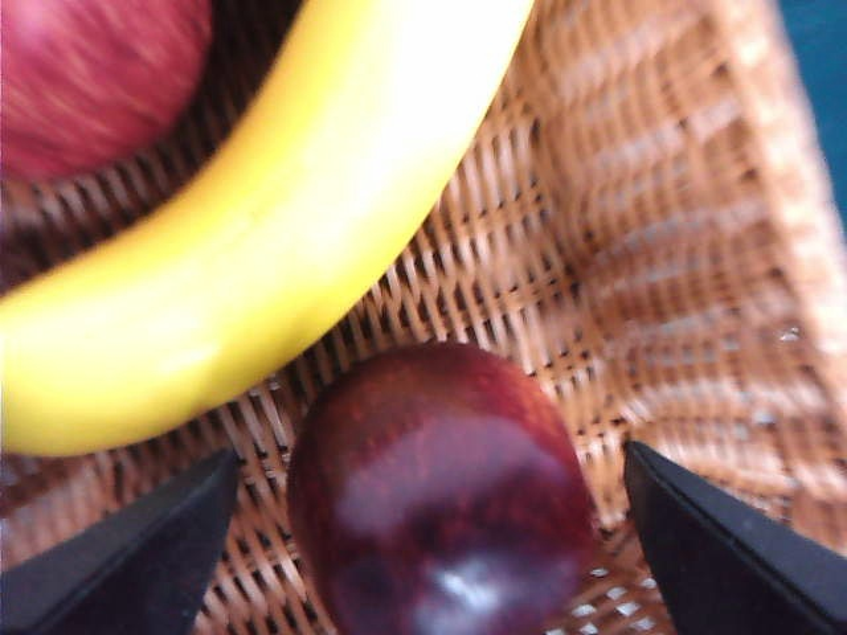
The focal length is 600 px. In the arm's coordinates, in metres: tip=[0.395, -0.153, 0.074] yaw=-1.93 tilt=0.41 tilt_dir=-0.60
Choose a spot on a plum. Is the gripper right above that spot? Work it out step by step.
Plum: at (444, 490)
Where the gripper would land: (438, 462)
Gap right in the image: about -0.001 m
Gap up in the image: about -0.001 m
Image right, in the arm's axes = (cos(yaw), sin(yaw)) = (cos(-1.93), sin(-1.93)) = (-0.352, -0.936)
Image up, in the arm's axes = (-sin(yaw), cos(yaw)) = (0.936, -0.352)
Move = gap right * image right + gap up * image up = -0.001 * (-0.352, -0.936) + (-0.001) * (0.936, -0.352) = (-0.001, 0.001) m
Goal = tip + move = (0.395, -0.153) + (-0.001, 0.001) = (0.394, -0.152) m
Length of the move = sqrt((-0.001)^2 + 0.001^2) = 0.001 m
Lined up (within 0.02 m)? 0.001 < 0.02, so yes
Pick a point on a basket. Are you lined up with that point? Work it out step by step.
Basket: at (661, 266)
Where the gripper would land: (438, 462)
Gap right in the image: about 0.053 m
Gap up in the image: about 0.043 m
Image right, in the arm's axes = (cos(yaw), sin(yaw)) = (cos(-1.93), sin(-1.93)) = (-0.352, -0.936)
Image up, in the arm's axes = (-sin(yaw), cos(yaw)) = (0.936, -0.352)
Move = gap right * image right + gap up * image up = 0.053 * (-0.352, -0.936) + 0.043 * (0.936, -0.352) = (0.022, -0.065) m
Goal = tip + move = (0.395, -0.153) + (0.022, -0.065) = (0.417, -0.218) m
Length of the move = sqrt(0.022^2 + (-0.065)^2) = 0.069 m
Lined up (within 0.02 m)? 0.069 >= 0.02, so no
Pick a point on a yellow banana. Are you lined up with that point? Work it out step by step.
Yellow banana: at (253, 252)
Where the gripper would land: (438, 462)
Gap right in the image: about -0.036 m
Gap up in the image: about 0.042 m
Image right, in the arm's axes = (cos(yaw), sin(yaw)) = (cos(-1.93), sin(-1.93)) = (-0.352, -0.936)
Image up, in the arm's axes = (-sin(yaw), cos(yaw)) = (0.936, -0.352)
Move = gap right * image right + gap up * image up = -0.036 * (-0.352, -0.936) + 0.042 * (0.936, -0.352) = (0.052, 0.019) m
Goal = tip + move = (0.395, -0.153) + (0.052, 0.019) = (0.447, -0.134) m
Length of the move = sqrt(0.052^2 + 0.019^2) = 0.055 m
Lined up (within 0.02 m)? 0.055 >= 0.02, so no
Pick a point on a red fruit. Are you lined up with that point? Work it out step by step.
Red fruit: at (93, 73)
Where the gripper would land: (438, 462)
Gap right in the image: about -0.060 m
Gap up in the image: about 0.071 m
Image right, in the arm's axes = (cos(yaw), sin(yaw)) = (cos(-1.93), sin(-1.93)) = (-0.352, -0.936)
Image up, in the arm's axes = (-sin(yaw), cos(yaw)) = (0.936, -0.352)
Move = gap right * image right + gap up * image up = -0.060 * (-0.352, -0.936) + 0.071 * (0.936, -0.352) = (0.088, 0.031) m
Goal = tip + move = (0.395, -0.153) + (0.088, 0.031) = (0.483, -0.122) m
Length of the move = sqrt(0.088^2 + 0.031^2) = 0.093 m
Lined up (within 0.02 m)? 0.093 >= 0.02, so no
